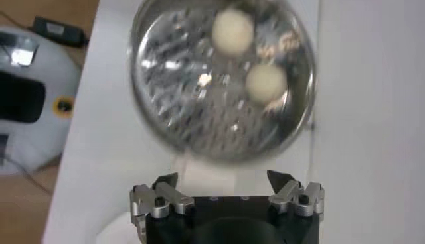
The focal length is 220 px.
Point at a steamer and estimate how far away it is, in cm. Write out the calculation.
Pixel: (222, 79)
Edge pixels: (132, 82), (315, 82)
Size in the image = 315 - 132 = 183 px
Physical size ≈ 29.9 cm
Distance from the camera = focal length × physical size / size in the image = 220 × 29.9 / 183 = 35.9 cm
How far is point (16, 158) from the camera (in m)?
0.809
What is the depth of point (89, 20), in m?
1.143
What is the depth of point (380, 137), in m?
0.447
